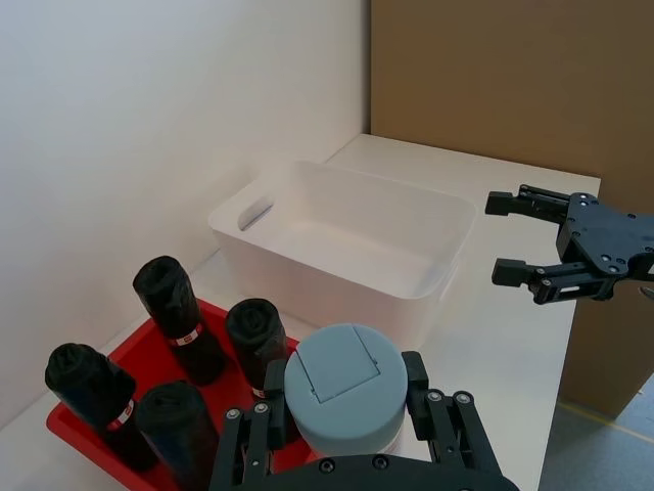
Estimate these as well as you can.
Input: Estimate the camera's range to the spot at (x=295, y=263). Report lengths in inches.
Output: Estimated at 17.1in.
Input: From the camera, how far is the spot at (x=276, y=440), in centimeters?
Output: Roughly 15.7cm.
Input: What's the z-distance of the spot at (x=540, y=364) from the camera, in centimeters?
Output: It's about 44.5cm away.
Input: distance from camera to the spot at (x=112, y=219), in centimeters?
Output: Maybe 47.2cm.
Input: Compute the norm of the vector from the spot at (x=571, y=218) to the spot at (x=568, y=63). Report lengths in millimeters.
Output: Best guess: 509mm.
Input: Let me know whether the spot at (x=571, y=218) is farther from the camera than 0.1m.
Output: yes
